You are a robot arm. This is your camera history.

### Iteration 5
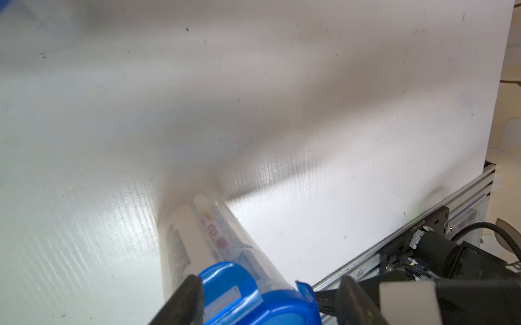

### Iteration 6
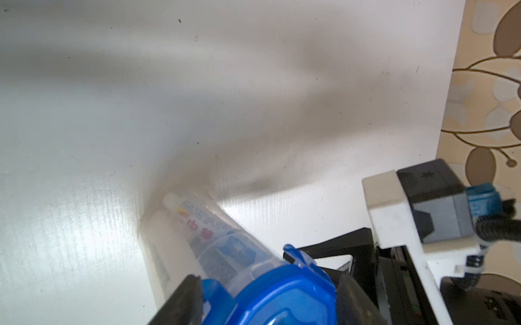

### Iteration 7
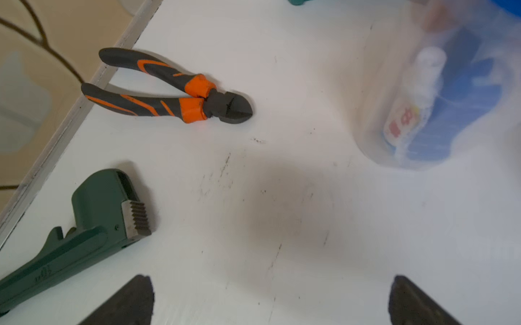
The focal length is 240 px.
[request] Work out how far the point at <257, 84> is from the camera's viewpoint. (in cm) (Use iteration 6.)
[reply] 23.6
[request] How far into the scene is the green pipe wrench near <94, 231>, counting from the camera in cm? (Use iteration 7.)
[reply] 18.3
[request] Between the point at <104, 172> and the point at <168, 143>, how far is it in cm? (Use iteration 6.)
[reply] 4.9
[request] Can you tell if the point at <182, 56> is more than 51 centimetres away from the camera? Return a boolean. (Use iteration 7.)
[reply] False
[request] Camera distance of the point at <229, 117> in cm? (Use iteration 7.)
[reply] 20.2
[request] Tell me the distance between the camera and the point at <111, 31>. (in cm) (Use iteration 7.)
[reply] 28.7
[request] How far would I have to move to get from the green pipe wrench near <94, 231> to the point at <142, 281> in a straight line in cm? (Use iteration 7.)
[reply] 11.8
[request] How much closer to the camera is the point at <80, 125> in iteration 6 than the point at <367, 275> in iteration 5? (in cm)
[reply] 24.3
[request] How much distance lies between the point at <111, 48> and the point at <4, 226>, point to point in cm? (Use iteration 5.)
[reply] 13.9
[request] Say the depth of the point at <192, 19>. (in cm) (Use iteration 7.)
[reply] 25.3
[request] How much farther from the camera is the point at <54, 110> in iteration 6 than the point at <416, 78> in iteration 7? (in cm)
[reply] 5.9
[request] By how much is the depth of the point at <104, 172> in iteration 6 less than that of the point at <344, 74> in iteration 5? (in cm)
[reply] 9.0
